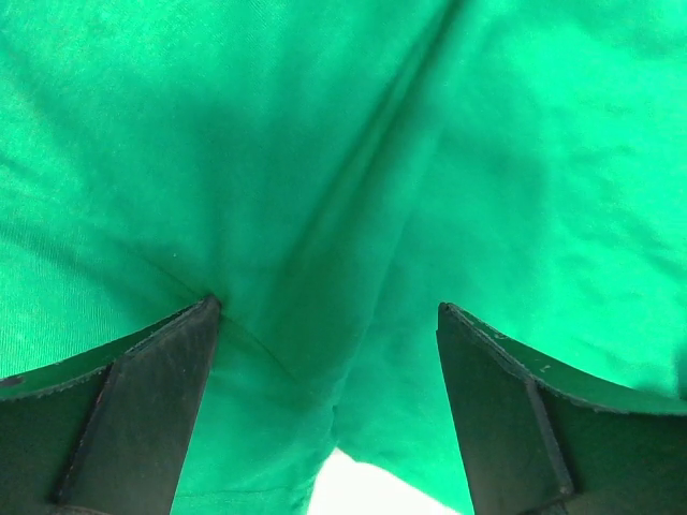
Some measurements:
Calculate the distance from the surface at (40, 239) to the surface at (114, 365). (Unit: centimetres) Round it. Say it as you would aloud.
=> six centimetres
Calculate the distance from the surface at (567, 118) to the surface at (506, 495). (Unit: centimetres) Round it. Say it as you would aloud.
=> fourteen centimetres
Calculate the distance from the surface at (520, 353) to the surface at (308, 383). (Unit: centimetres) Round it. Say it as you would aloud.
=> ten centimetres
